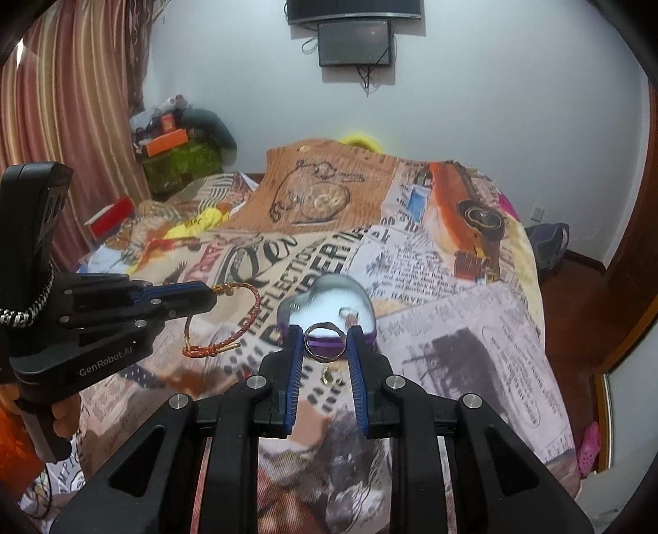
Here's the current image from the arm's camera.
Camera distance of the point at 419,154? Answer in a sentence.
From where the picture was taken, the point at 419,154 is about 126.4cm away.
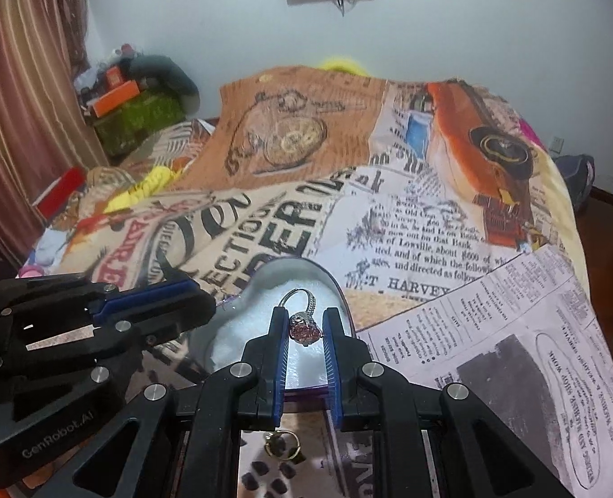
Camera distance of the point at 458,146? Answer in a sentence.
From where the picture was taken, the point at 458,146 is about 45.3cm away.
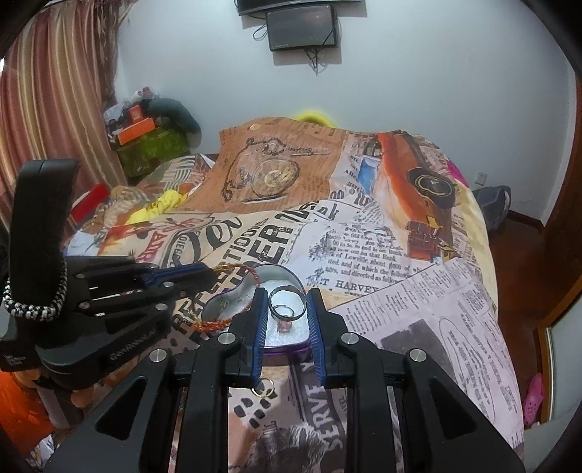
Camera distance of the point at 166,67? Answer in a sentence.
From where the picture was taken, the point at 166,67 is about 119.0cm away.
